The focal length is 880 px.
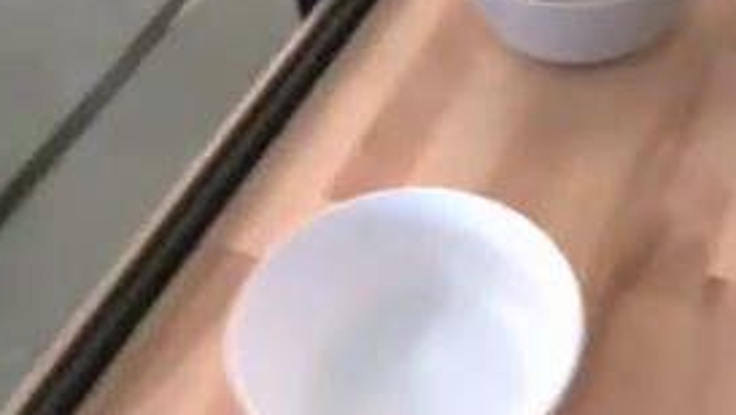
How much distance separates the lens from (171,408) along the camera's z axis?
46.6 centimetres

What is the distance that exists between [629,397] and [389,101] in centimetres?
27.4

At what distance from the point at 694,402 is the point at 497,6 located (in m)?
0.275

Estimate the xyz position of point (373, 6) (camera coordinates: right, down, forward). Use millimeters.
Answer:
(3, -152, 693)

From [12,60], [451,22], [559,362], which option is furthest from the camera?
[12,60]

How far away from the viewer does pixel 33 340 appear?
1572 millimetres

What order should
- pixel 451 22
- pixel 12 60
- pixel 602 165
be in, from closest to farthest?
pixel 602 165 < pixel 451 22 < pixel 12 60

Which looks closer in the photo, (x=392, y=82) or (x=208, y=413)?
(x=208, y=413)

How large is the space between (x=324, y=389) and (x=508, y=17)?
27.0 centimetres

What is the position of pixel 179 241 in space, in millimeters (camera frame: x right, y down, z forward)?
(-117, 21, 534)

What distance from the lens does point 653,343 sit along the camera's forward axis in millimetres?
448

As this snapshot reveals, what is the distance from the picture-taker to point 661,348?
44.5 cm

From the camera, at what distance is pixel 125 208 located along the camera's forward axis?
1.795 meters

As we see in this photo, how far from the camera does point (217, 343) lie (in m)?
0.493

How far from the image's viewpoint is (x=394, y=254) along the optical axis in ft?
1.535

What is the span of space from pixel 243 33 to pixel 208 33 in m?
0.093

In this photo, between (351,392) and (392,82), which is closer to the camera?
(351,392)

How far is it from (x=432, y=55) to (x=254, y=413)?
33.6 centimetres

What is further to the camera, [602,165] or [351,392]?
[602,165]

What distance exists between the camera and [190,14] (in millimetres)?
2283

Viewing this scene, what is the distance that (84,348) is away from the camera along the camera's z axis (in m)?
0.483

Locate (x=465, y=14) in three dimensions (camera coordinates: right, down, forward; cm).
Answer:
(7.0, -14.0, 66.8)

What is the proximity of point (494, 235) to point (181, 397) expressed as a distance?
0.627 ft
